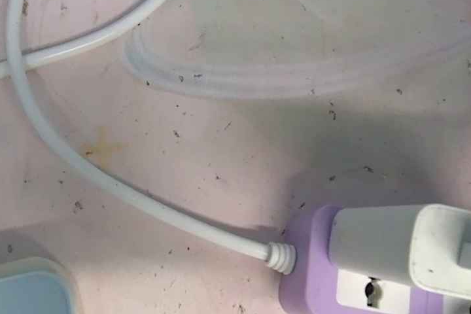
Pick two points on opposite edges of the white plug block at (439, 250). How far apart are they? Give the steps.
Actual size ≈ 2.5 cm
Edges: (431, 291), (449, 206)
Apparent size = sqrt((449 - 431)^2 + (291 - 206)^2) = 87 px
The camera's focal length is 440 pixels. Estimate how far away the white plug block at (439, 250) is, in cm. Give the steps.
Distance from the camera = focal length * actual size / apparent size = 440 * 2.5 / 87 = 12.6 cm
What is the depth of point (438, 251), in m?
0.135
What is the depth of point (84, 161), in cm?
22.0
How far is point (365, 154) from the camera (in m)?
0.235
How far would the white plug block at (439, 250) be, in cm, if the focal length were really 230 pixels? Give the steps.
Distance from the camera = focal length * actual size / apparent size = 230 * 2.5 / 87 = 6.6 cm
